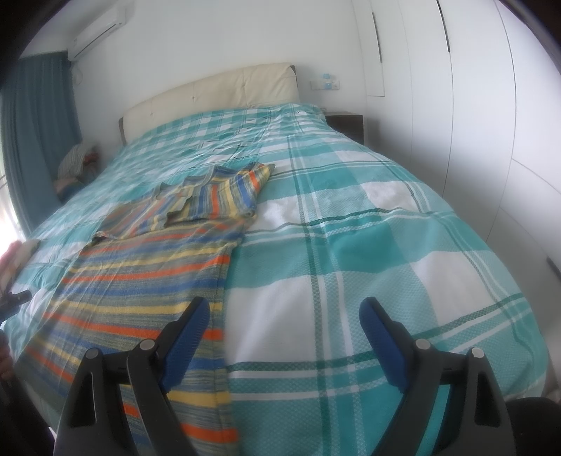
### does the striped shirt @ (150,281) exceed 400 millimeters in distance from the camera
No.

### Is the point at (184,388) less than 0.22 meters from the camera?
Yes.

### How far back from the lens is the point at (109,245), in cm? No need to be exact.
Roughly 29 centimeters.

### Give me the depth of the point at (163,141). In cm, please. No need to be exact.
Roughly 126 centimeters.

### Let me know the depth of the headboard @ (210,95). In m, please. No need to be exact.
Roughly 1.31 meters.

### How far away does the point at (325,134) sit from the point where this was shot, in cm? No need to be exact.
Roughly 61 centimeters.

